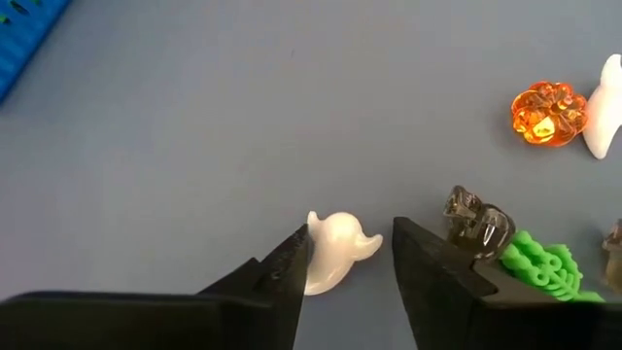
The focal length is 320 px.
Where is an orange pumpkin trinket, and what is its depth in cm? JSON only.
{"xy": [549, 117], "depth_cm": 11.0}
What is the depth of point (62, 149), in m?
0.123
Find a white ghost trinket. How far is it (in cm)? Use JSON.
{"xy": [344, 246], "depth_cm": 9.9}
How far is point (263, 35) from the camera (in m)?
0.133
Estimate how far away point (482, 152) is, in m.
0.117
